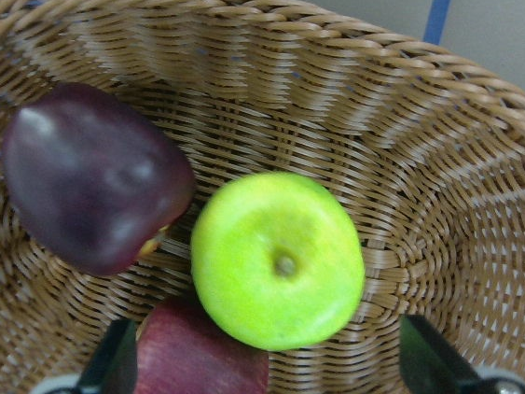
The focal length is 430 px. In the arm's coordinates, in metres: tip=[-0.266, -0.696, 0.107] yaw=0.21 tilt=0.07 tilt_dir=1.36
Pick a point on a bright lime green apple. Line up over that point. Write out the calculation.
Bright lime green apple: pixel (278, 260)
Going straight down, the gripper lands at: (249, 260)
Error right in the picture ≈ 0.009 m
Error up in the picture ≈ 0.015 m
Picture right, in the arm's axes = (cos(yaw), sin(yaw)) = (cos(0.21), sin(0.21)) = (0.978, 0.208)
Picture up, in the arm's axes = (-sin(yaw), cos(yaw)) = (-0.208, 0.978)
Move = error right × picture right + error up × picture up = 0.009 × (0.978, 0.208) + 0.015 × (-0.208, 0.978) = (0.006, 0.017) m
Target = tip + move = (-0.266, -0.696) + (0.006, 0.017) = (-0.260, -0.679) m
Length of the move = √(0.006² + 0.017²) = 0.018 m
Lined up to begin with (within 0.02 m)? 0.018 < 0.02, so yes
